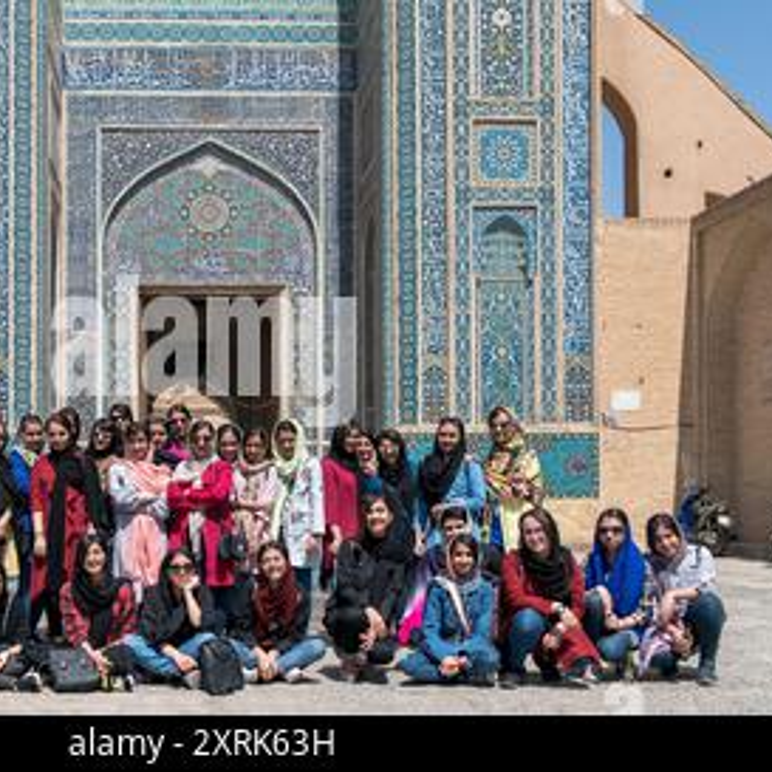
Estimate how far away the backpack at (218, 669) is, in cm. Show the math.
Endpoints: (221, 636), (221, 695)
True span ≈ 20.0 cm
Span in pixels = 695 - 636 = 59 px
Focal length ≈ 1540 px
Depth = focal length × true span / span in pixels = 1540 × 20.0 / 59 = 522.0 cm
